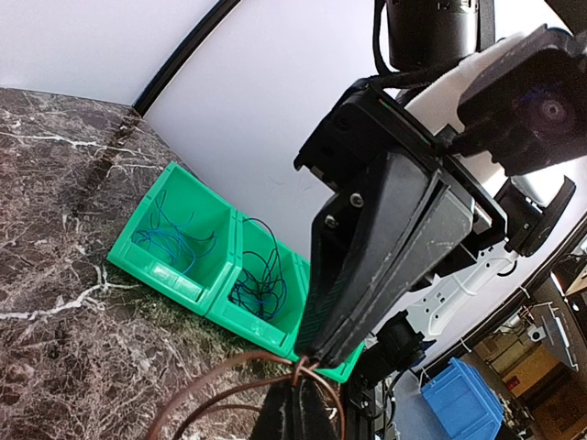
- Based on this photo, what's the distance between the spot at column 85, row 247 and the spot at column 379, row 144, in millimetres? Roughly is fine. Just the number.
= 310
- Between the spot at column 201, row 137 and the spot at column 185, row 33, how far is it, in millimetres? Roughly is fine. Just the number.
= 270
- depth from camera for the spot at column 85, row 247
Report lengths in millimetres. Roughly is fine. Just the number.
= 290
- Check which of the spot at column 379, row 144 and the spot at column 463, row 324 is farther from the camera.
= spot at column 463, row 324
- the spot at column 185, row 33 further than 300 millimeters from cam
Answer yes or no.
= Yes
